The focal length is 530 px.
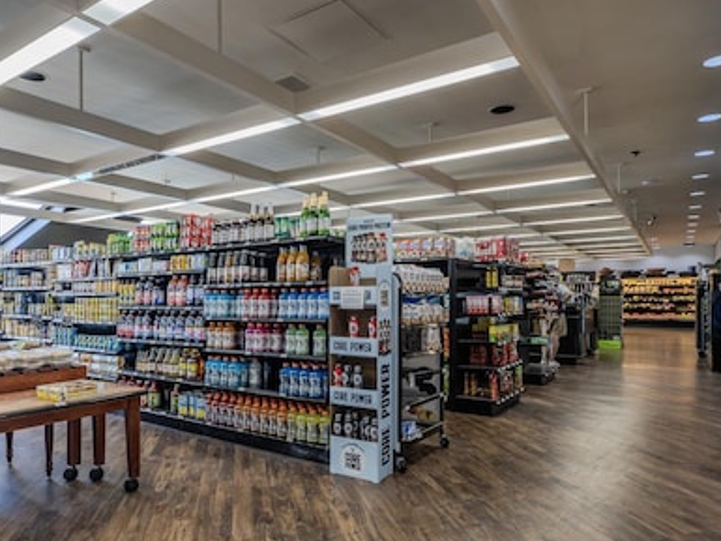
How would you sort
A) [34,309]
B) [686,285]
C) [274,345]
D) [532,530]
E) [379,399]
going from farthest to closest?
[686,285] > [34,309] > [274,345] > [379,399] > [532,530]

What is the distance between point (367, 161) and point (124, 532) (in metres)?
5.77

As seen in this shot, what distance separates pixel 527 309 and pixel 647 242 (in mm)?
13767

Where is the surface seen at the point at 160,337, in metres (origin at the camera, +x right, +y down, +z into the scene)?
(-2.21, 0.75, 5.69)

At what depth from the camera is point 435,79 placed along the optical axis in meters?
4.42

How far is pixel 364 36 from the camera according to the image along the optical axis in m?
5.17

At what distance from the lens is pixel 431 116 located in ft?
24.3

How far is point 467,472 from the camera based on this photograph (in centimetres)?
427

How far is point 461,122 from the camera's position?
7.68 meters

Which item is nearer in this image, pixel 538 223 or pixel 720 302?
pixel 720 302

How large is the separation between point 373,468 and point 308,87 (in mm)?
4338

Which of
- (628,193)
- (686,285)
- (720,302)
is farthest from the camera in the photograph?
(686,285)

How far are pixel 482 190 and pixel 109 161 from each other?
5927mm

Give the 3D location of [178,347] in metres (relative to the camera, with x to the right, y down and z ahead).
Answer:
(-1.99, 0.85, 5.65)

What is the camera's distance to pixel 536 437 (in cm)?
542

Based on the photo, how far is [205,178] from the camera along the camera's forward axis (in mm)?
11099

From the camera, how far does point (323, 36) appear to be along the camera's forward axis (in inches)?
202

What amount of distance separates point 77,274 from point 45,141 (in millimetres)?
2742

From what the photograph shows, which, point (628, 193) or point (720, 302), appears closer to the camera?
point (720, 302)

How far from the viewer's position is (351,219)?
4.50 m

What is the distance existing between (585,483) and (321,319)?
2450mm

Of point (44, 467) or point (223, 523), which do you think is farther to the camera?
point (44, 467)

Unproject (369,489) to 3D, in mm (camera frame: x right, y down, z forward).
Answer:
(64, 1647, 3849)
